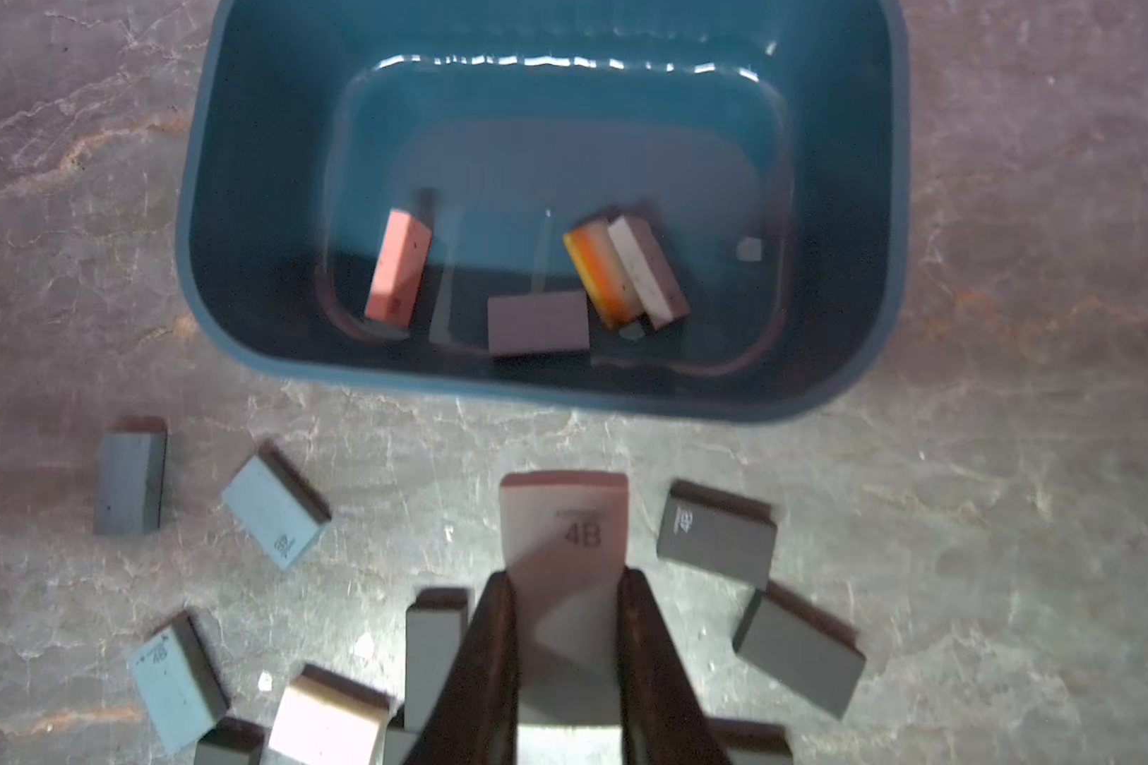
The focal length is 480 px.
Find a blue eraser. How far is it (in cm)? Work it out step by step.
Pixel: (284, 519)
Edge pixels: (238, 471), (309, 547)
Size in the image = √((309 - 238)² + (547 - 471)²) = 104 px
True size ≈ 4.6 cm
Depth = focal length · true size / size in the image = 480 · 4.6 / 104 = 21.2 cm
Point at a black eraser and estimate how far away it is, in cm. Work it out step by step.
Pixel: (713, 537)
Edge pixels: (662, 520), (774, 549)
Size in the image = √((774 - 662)² + (549 - 520)²) = 116 px
True size ≈ 4.6 cm
Depth = focal length · true size / size in the image = 480 · 4.6 / 116 = 19.0 cm
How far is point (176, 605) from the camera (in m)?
0.221
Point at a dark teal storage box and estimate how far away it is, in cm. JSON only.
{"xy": [510, 78], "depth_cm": 23.0}
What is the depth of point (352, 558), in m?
0.217
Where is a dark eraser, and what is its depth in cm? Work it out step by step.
Pixel: (802, 657)
Edge pixels: (781, 683), (815, 628)
Size in the image = √((815 - 781)² + (683 - 628)²) = 65 px
True size ≈ 2.4 cm
Depth = focal length · true size / size in the image = 480 · 2.4 / 65 = 17.7 cm
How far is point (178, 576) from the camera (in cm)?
22.2
